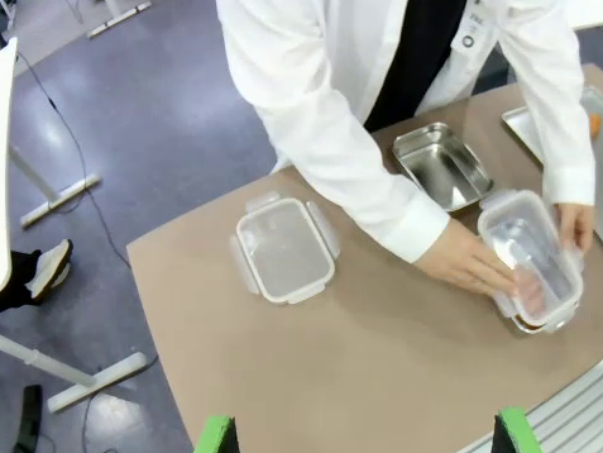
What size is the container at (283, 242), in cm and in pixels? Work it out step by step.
Physical size ≈ 17.6 cm
Edge pixels: (238, 268), (330, 227)
Apparent size = √((330 − 238)² + (268 − 227)²) = 101 px
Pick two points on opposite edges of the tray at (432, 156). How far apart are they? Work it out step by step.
Physical size ≈ 17.9 cm
Edge pixels: (409, 133), (476, 200)
Apparent size = √((476 − 409)² + (200 − 133)²) = 95 px
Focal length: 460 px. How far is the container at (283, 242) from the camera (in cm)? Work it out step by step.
Distance = focal length × physical size / apparent size = 460 × 17.6 / 101 = 80.2 cm
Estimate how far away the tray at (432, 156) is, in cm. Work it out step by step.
Distance = focal length × physical size / apparent size = 460 × 17.9 / 95 = 86.7 cm
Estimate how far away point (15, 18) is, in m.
2.803
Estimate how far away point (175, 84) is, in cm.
218.0
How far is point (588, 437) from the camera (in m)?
0.790
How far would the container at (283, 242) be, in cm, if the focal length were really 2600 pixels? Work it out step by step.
Distance = focal length × physical size / apparent size = 2600 × 17.6 / 101 = 453.1 cm
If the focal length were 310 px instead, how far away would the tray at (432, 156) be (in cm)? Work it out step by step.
Distance = focal length × physical size / apparent size = 310 × 17.9 / 95 = 58.4 cm
